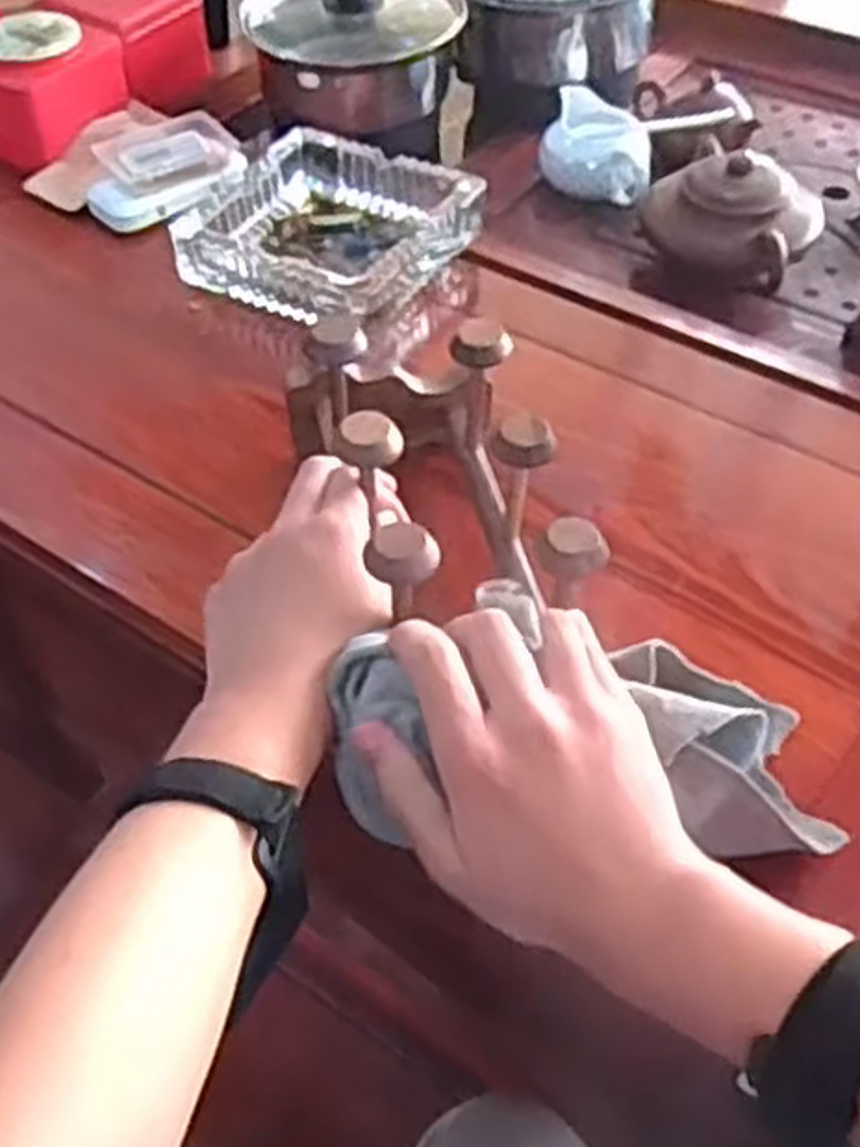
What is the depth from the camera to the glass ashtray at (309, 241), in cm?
71.5
